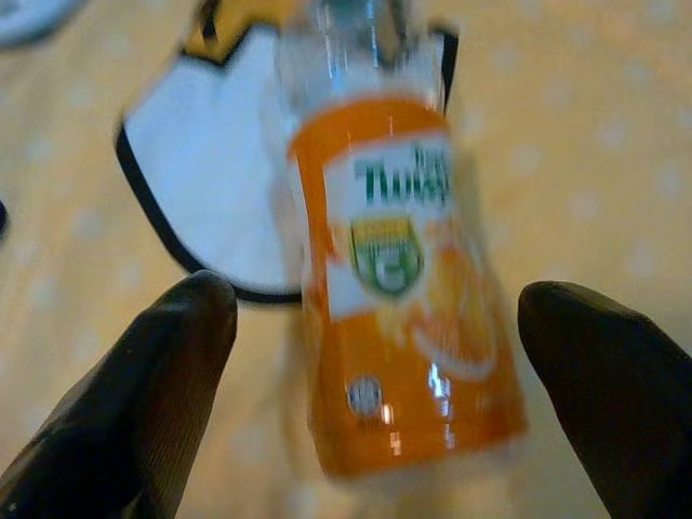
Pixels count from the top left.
> camera to the spot at pixel 386,443 longer than camera to the spot at pixel 517,194?
no
> camera to the plastic bottle at pixel 401,269 longer than camera to the spot at pixel 177,436?
yes
> camera to the spot at pixel 669,345 longer than camera to the spot at pixel 217,320?
no
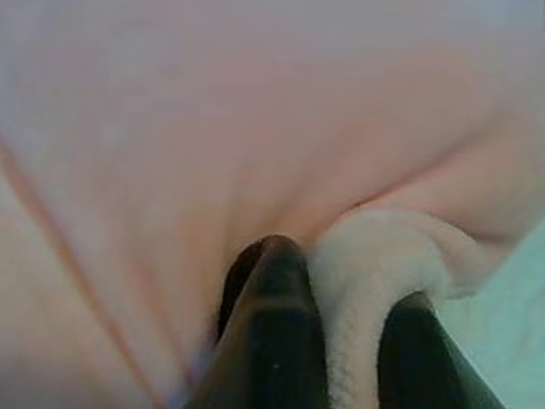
> camera to the spot at pixel 312,287 longer than camera to the spot at pixel 181,167?
no
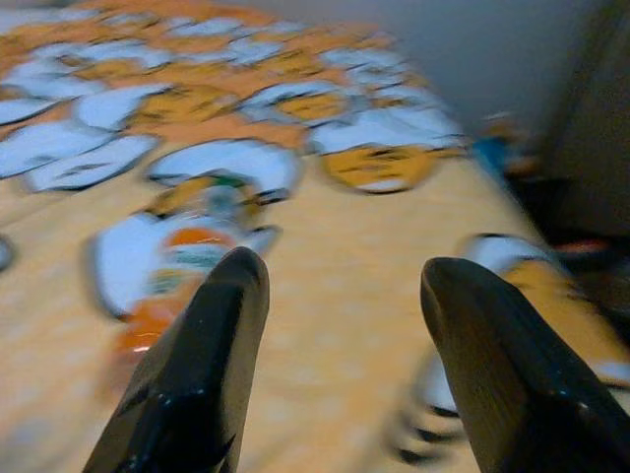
> camera to the spot at pixel 322,101 longer than camera to the bottle at pixel 188,252?
yes
